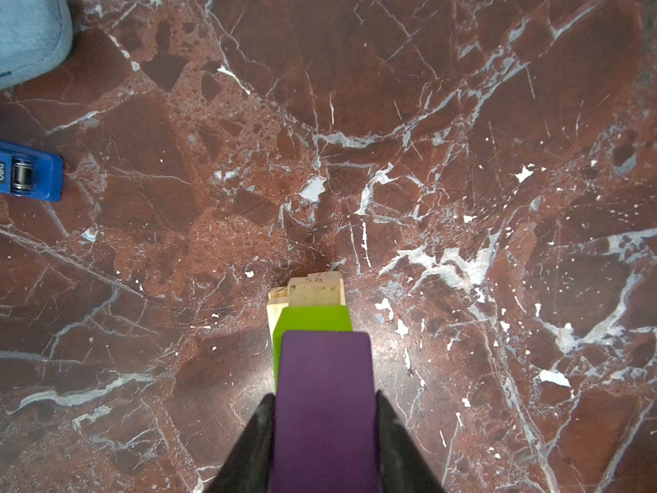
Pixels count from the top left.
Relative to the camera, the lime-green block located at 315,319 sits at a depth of 118 mm.
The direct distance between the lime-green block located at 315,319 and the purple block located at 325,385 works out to 36 mm.
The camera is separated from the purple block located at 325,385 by 84 mm.
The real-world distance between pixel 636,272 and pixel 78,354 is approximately 449 mm.
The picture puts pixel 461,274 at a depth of 221 mm.
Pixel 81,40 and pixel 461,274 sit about 319 mm from each other.
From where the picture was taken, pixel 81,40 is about 189 mm away.
